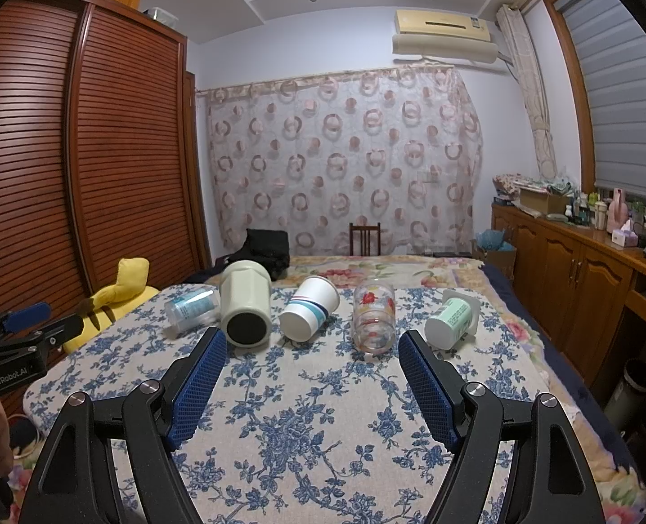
need distance pixel [246, 468] to pixel [176, 42]
In metres, please.
About 1.743m.

If I'm looking through this camera, how far away is the floral blanket at pixel [302, 432] in metres?
About 0.222m.

What distance separates pixel [401, 372] from the camera in metres?
About 0.295m.

Using depth, how far is pixel [243, 469] from the floral blanket at pixel [302, 432] in metres?
About 0.067m.

Less than 0.4m between the lens and pixel [246, 468]? Yes or no?
Yes.

Measure pixel [238, 93] to pixel [508, 332], straight line. In metres, please.
About 2.445m.

How far from the camera would you say pixel [243, 469] is in metres?
About 0.179m.

